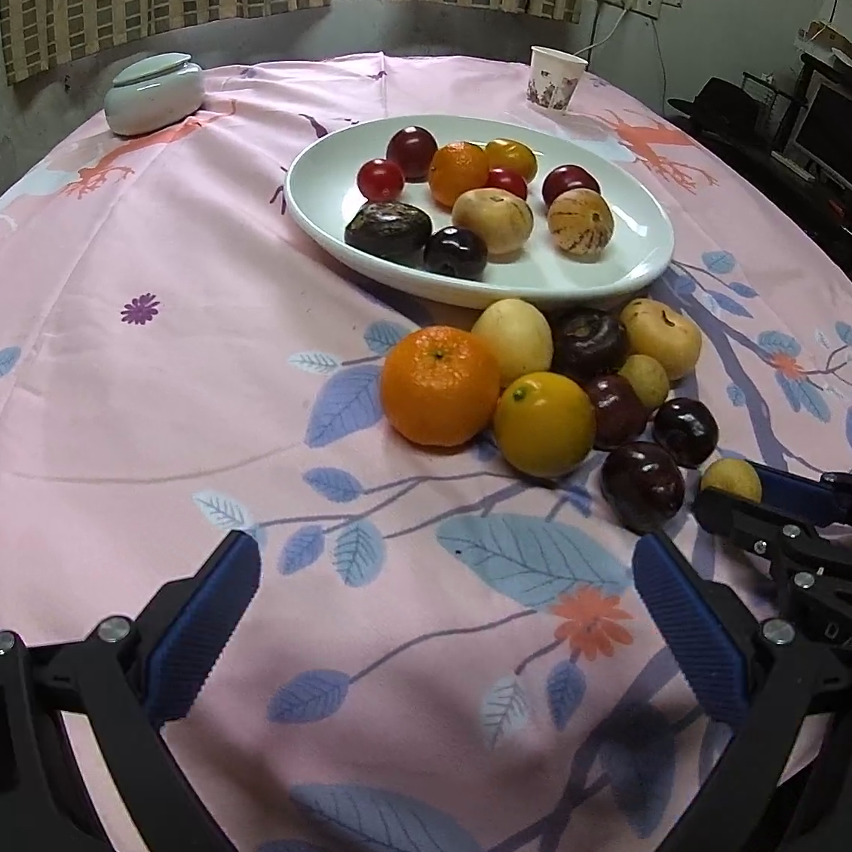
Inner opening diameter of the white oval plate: 24.0 cm
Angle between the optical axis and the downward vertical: 35 deg
